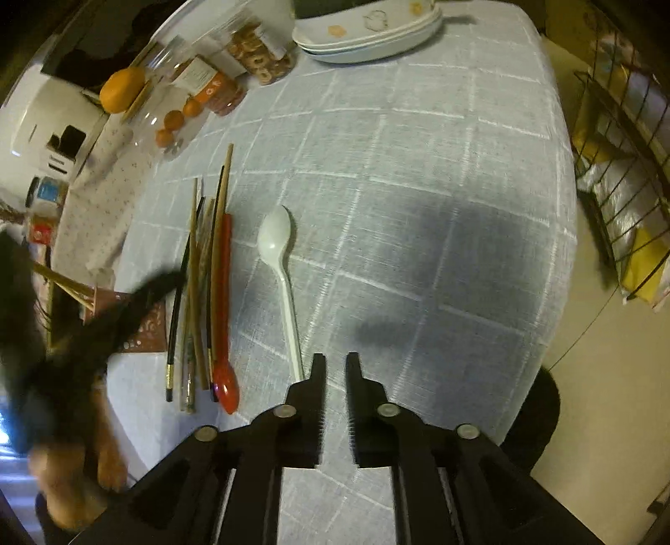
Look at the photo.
Question: Estimate the distance from the camera to the white plastic spoon at (279, 252). I need it in meters. Return JSON.
Answer: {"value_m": 0.191}

Question: Compute the depth of the point at (475, 323) in camera coordinates. I need it in meters. Return JSON.
Answer: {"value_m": 0.134}

Question: Next, the distance between the white plastic spoon at (279, 252) and the point at (240, 250). I need it in meters. Return JSON.
Answer: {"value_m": 0.049}

Question: If I'm looking through this camera, how far away is the point at (261, 180) in meters? Return JSON.
Answer: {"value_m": 0.218}

Question: What depth does the camera see the point at (237, 227) at in meters? Return JSON.
Answer: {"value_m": 0.223}

Question: If I'm looking through this camera, how far away is the point at (243, 316) in meters? Return JSON.
Answer: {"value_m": 0.206}

Question: How far is the point at (240, 250) from me, looking through this camera in meters? Return JSON.
Answer: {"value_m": 0.217}

Question: How far does the camera sit from the point at (273, 294) in meters? Return JSON.
Answer: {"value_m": 0.195}

